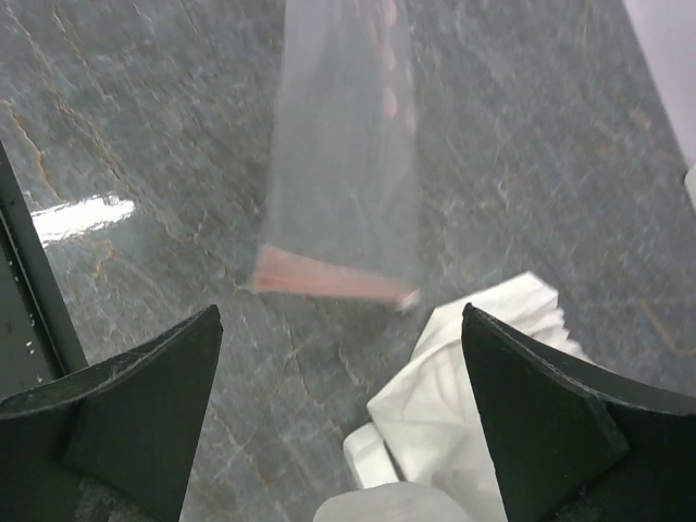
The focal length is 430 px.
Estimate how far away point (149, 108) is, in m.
0.336
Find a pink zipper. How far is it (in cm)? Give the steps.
Pixel: (332, 285)
Opposite edges: (256, 268), (407, 285)
Size in pixels = sqrt((407 - 256)**2 + (285 - 268)**2) = 152 px
Physical size ~ 13.7 cm
Distance from the camera = focal length * physical size / size in pixels = 430 * 13.7 / 152 = 38.8 cm
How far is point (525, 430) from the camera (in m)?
0.099
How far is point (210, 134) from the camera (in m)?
0.349
